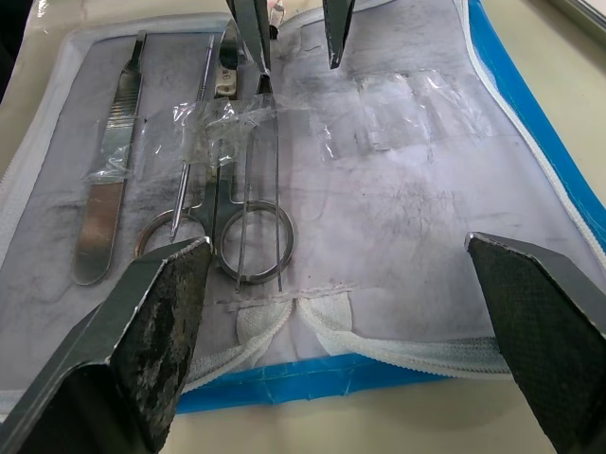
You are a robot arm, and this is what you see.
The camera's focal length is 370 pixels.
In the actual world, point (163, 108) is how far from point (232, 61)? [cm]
3.4 cm
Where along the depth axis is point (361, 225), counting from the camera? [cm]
10.7 cm
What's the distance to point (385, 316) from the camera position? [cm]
9.4 cm
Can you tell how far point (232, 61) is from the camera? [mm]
148 mm
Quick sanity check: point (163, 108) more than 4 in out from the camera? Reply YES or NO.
YES
